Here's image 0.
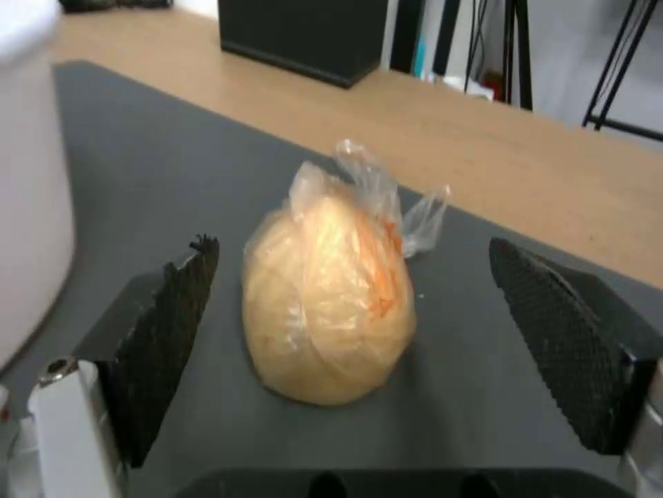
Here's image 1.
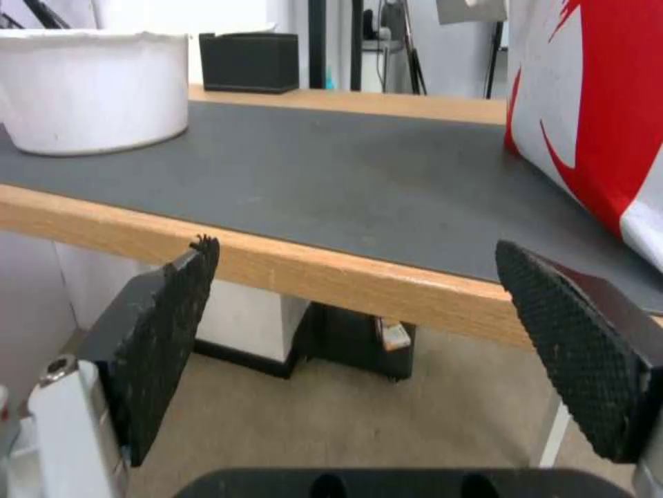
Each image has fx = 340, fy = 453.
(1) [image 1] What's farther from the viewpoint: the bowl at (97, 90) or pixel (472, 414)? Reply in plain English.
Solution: I'd go with pixel (472, 414).
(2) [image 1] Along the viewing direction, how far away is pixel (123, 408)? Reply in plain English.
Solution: About 3.0 inches from the camera.
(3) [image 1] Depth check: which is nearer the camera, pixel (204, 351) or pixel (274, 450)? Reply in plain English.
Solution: pixel (274, 450)
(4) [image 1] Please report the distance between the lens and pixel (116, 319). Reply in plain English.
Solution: It's roughly 3.3 inches from the lens.
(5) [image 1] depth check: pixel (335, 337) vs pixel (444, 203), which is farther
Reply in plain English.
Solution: That's pixel (335, 337).
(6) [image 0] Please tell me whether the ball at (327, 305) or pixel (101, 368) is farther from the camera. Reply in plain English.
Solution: The ball at (327, 305), by depth.
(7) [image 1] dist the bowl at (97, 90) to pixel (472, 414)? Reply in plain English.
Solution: My estimate is 47.6 inches.
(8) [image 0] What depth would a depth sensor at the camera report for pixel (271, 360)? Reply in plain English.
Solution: That's 5.1 inches.
